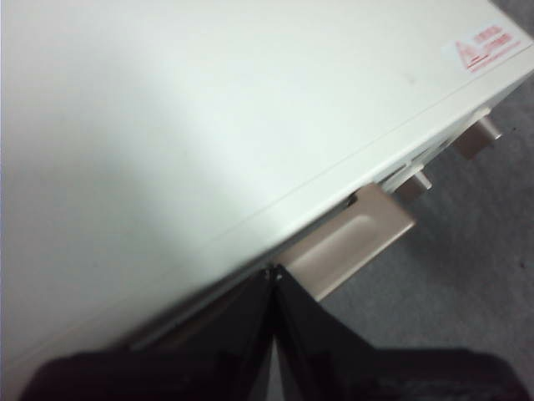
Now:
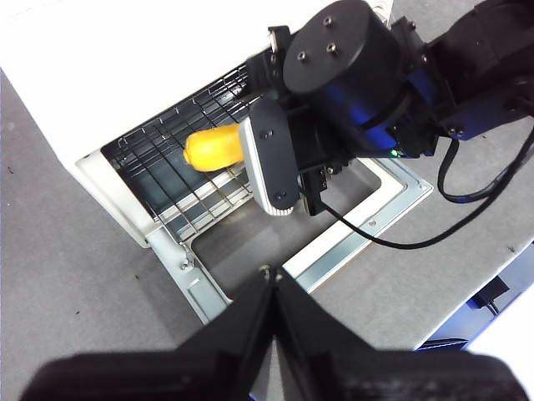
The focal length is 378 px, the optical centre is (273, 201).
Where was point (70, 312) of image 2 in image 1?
out of view
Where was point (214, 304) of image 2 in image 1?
out of view
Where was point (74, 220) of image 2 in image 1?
out of view
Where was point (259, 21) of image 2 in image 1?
[323, 130]
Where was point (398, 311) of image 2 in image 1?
out of view
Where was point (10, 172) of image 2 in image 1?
out of view
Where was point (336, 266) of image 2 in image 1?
out of view
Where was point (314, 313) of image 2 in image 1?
on the gripper
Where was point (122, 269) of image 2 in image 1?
out of view
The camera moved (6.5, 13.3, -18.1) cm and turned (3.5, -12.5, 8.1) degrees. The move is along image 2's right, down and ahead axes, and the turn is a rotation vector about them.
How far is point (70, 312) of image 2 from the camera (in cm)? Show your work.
Match in image 1: out of view, so can't triangulate
Estimated depth ≈ 43.0 cm
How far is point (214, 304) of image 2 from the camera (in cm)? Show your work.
Match in image 1: out of view, so can't triangulate
Estimated depth ≈ 38.7 cm
